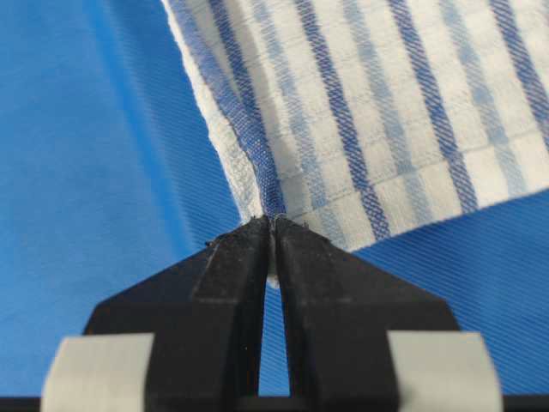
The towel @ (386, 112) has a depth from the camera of eighteen centimetres.
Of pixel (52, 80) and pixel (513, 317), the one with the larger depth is pixel (52, 80).
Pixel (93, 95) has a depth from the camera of twenty centimetres.
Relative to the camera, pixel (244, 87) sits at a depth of eighteen centimetres.
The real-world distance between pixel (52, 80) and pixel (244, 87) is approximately eight centimetres.
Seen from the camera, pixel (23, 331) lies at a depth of twenty-two centimetres.
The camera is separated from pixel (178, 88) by nineteen centimetres.
